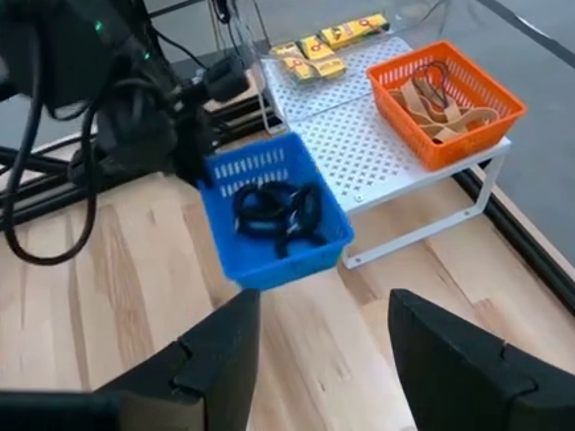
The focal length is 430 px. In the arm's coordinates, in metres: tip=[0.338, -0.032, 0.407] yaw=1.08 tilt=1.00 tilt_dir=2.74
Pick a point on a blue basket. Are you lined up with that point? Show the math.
Blue basket: at (274, 159)
Where the gripper would land if it went straight down: below the image
Offset right in the image ~ -0.056 m
Offset up in the image ~ 0.291 m
Image right, in the arm's axes = (cos(yaw), sin(yaw)) = (cos(1.08), sin(1.08)) = (0.471, 0.882)
Image up, in the arm's axes = (-sin(yaw), cos(yaw)) = (-0.882, 0.471)
Move = offset right * image right + offset up * image up = -0.056 * (0.471, 0.882) + 0.291 * (-0.882, 0.471) = (-0.283, 0.088) m
New position = tip + move = (0.338, -0.032) + (-0.283, 0.088) = (0.055, 0.056) m
Distance to move = sqrt((-0.283)**2 + 0.088**2) = 0.296 m
Lined up (within 0.02 m)? 0.296 >= 0.02, so no
